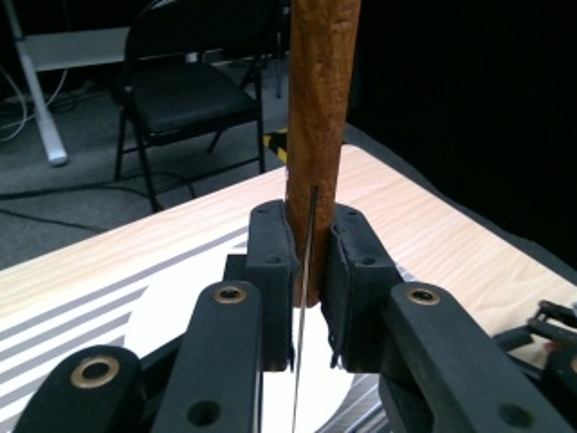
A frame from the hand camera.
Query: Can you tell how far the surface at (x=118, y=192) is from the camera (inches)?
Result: Approximately 58.8 in.
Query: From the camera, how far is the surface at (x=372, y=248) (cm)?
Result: That's 8.6 cm.
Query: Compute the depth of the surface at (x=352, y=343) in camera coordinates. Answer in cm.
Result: Approximately 8.3 cm.
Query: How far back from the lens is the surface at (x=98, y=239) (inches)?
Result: Estimated at 18.5 in.
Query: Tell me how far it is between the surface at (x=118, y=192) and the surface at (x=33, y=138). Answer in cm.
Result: My estimate is 58.5 cm.
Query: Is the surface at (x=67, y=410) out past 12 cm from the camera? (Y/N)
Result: N
